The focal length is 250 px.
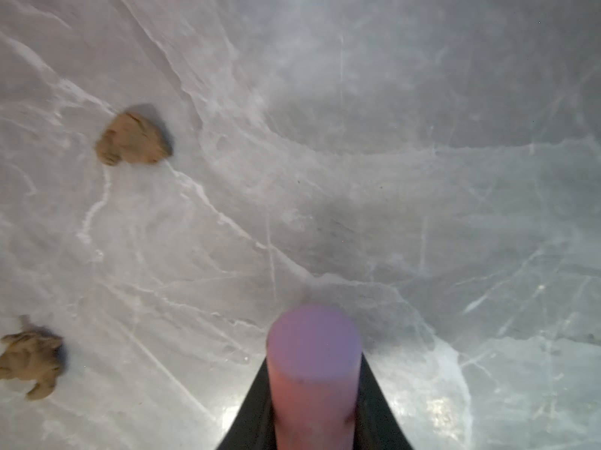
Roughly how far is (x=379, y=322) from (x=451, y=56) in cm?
11.5

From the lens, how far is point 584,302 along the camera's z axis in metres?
0.10

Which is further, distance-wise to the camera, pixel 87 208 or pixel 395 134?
pixel 87 208

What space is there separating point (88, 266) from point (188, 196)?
0.06 meters

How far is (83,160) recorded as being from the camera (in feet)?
0.43

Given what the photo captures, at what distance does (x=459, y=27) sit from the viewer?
105mm

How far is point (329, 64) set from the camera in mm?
113

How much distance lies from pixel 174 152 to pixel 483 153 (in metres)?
0.14

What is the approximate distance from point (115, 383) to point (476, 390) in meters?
0.17

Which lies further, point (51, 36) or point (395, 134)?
point (51, 36)

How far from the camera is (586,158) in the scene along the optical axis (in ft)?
0.33

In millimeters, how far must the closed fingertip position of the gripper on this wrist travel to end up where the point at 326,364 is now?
37

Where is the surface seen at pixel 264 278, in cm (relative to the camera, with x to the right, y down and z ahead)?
(-1.6, 2.3, 11.9)

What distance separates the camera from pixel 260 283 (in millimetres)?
119

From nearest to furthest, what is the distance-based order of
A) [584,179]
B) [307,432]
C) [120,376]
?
[307,432]
[584,179]
[120,376]

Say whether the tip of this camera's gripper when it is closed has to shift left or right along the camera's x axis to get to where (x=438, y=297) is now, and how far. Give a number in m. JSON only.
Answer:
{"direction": "right", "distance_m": 0.055}

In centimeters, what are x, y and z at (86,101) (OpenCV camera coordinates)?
(-10.4, -5.6, 12.9)

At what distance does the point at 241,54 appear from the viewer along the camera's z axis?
11.9 centimetres

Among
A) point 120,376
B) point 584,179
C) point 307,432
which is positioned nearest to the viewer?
point 307,432

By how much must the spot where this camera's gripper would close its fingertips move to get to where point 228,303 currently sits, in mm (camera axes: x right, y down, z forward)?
(-40, -14, 26)

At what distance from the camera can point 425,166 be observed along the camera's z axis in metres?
0.11

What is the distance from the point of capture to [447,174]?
107mm

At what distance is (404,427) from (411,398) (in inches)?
0.50

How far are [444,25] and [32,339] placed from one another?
0.23 m

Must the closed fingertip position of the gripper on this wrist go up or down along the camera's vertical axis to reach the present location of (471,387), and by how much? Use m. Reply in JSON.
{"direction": "down", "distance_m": 0.018}

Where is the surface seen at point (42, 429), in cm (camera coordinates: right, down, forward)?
(-12.7, 9.5, 13.5)
